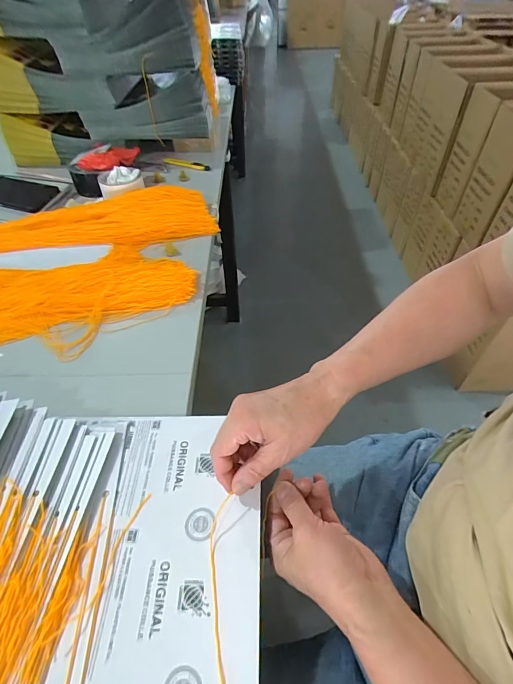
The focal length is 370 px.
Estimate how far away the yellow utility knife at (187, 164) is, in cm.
86.3
